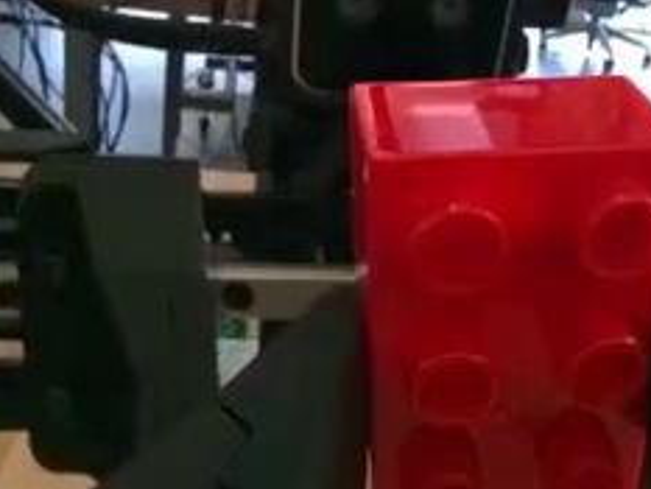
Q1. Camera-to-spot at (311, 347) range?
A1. About 8.9 centimeters.

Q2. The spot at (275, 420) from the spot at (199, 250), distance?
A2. About 7.7 centimeters apart.

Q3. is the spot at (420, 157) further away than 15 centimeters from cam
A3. no

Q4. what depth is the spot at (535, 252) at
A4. 8.5 centimeters from the camera.

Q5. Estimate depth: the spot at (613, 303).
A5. Close to 8.8 centimeters.

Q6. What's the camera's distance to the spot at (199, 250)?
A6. The camera is 15.0 centimeters from the spot at (199, 250).

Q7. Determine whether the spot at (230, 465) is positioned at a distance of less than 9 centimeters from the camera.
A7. yes

